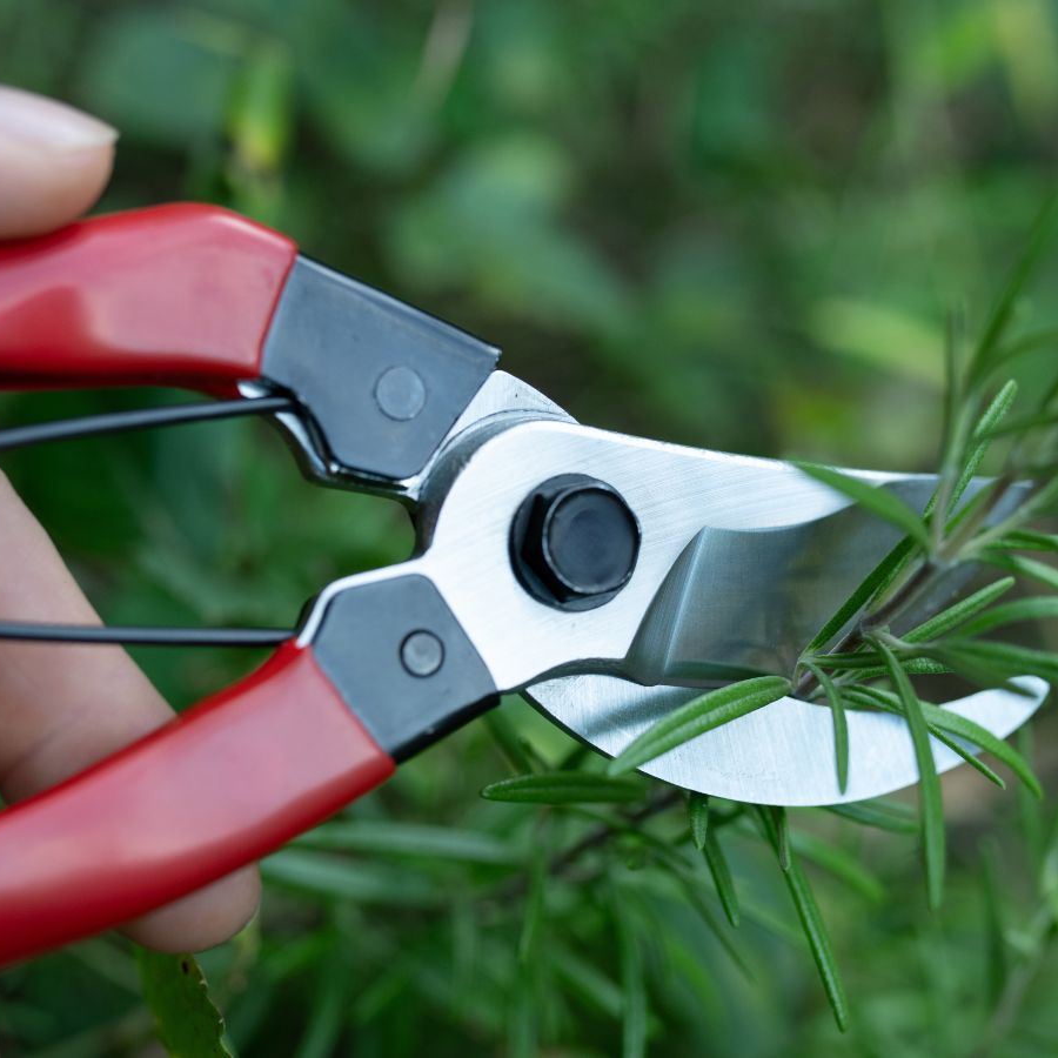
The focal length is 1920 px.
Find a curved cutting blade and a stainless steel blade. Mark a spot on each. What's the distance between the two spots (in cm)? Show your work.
Curved cutting blade: pixel (770, 741), depth ≈ 19.7 cm
Stainless steel blade: pixel (674, 600), depth ≈ 20.7 cm
Offset across the image ≈ 1.7 cm
Depth offset = 20.7 - 19.7 = 1.0 cm
Straight-line distance = sqrt(offset across the image^2 + depth offset^2) = sqrt(1.7^2 + 1.0^2) = 2.0 cm
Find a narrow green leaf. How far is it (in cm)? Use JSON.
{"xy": [924, 779], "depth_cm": 17.9}
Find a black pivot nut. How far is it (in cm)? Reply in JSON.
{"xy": [575, 543], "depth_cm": 20.6}
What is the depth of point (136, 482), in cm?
29.8
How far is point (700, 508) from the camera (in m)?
0.209
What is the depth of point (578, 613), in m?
0.206
